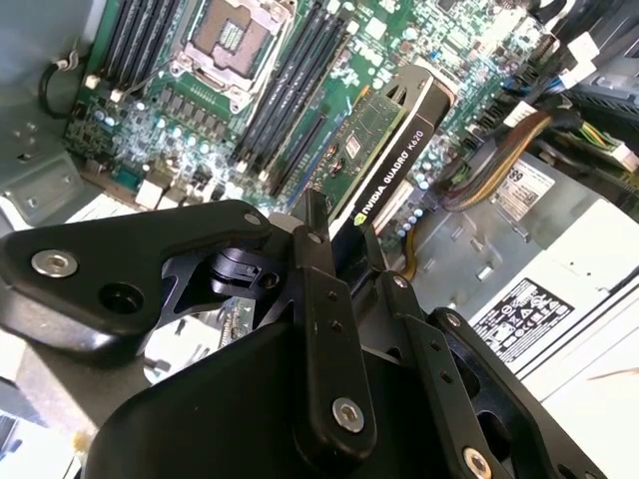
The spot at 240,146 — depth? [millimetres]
354 mm
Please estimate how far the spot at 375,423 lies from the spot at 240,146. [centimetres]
32.0 cm
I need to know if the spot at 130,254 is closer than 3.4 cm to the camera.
no
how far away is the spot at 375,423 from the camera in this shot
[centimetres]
6.5 cm
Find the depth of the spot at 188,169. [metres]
0.367 m
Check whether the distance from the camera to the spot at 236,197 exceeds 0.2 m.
yes
